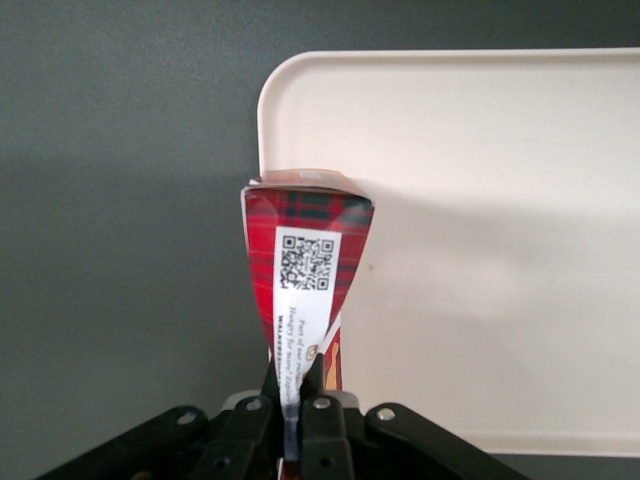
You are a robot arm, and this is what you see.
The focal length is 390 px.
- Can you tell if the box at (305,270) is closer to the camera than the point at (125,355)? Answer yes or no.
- yes
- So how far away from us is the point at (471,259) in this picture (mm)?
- Around 251 mm.
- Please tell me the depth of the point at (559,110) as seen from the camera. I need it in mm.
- Around 228 mm.
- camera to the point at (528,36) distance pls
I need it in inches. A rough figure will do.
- Looks like 9 in.
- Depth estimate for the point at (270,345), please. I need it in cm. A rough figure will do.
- I'd estimate 13 cm.
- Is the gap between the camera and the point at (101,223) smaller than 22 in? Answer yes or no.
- yes
